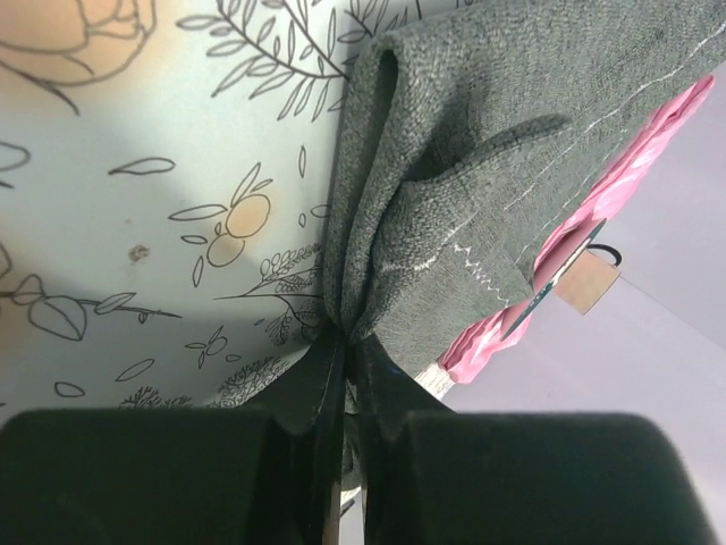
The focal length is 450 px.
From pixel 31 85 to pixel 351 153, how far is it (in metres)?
0.05

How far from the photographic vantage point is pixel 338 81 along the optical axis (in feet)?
0.25

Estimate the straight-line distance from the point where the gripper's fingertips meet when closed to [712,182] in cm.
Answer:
64.9

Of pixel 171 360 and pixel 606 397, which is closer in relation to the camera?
pixel 171 360

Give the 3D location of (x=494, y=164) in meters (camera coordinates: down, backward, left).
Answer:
(-0.023, -0.092, -0.029)

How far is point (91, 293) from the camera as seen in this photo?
2.58 inches

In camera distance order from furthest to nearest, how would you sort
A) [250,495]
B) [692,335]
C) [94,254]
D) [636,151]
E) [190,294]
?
[692,335] > [636,151] > [190,294] > [94,254] > [250,495]

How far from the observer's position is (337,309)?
0.404 ft

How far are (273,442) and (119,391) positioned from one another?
6.1cm

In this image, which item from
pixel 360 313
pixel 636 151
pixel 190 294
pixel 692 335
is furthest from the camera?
pixel 692 335

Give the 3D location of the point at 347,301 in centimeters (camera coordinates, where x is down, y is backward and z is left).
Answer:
(0.6, -11.6, 0.2)

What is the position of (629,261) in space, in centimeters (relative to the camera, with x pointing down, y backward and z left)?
(-3.0, -87.7, -54.7)

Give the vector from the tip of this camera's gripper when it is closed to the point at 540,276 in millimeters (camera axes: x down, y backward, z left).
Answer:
(-18, -350, -211)

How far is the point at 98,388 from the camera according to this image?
81 millimetres

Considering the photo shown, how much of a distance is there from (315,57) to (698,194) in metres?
0.73

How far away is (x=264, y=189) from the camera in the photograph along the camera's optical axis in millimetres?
79

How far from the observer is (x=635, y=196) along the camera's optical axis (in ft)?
2.33

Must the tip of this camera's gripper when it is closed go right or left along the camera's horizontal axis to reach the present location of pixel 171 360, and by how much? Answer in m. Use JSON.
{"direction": "left", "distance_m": 0.037}

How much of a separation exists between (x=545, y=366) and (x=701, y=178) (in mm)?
480

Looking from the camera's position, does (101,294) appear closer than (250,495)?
No

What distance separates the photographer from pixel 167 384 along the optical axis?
9.8 cm

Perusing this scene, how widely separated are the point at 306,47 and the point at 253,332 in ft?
0.23

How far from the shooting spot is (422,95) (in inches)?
2.94

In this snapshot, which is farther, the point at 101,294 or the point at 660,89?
the point at 660,89

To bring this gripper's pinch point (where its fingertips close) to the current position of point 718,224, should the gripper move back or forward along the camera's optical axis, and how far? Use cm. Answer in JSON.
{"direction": "forward", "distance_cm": 47.4}

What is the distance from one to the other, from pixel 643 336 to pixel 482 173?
1.01 metres

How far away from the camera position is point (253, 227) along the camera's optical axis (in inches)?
3.32
